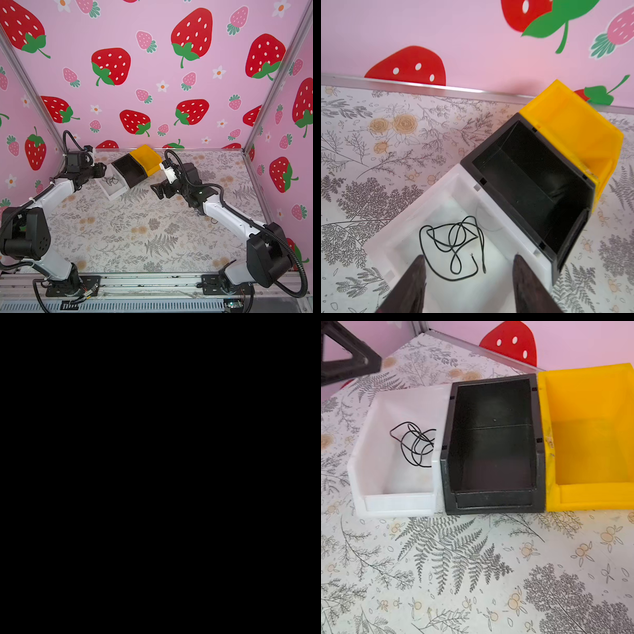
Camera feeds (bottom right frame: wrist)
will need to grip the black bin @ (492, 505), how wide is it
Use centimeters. Roughly 11.9 cm.
